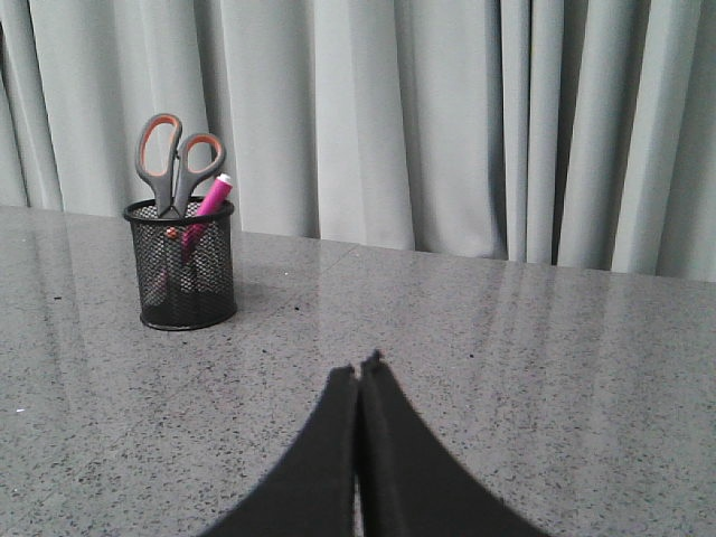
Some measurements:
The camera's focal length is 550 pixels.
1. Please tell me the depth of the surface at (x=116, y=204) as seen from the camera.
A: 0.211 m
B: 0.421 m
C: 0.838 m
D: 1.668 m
C
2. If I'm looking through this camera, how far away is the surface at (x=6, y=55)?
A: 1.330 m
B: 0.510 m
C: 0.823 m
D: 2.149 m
C
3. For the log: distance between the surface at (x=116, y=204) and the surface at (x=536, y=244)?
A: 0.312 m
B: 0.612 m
B
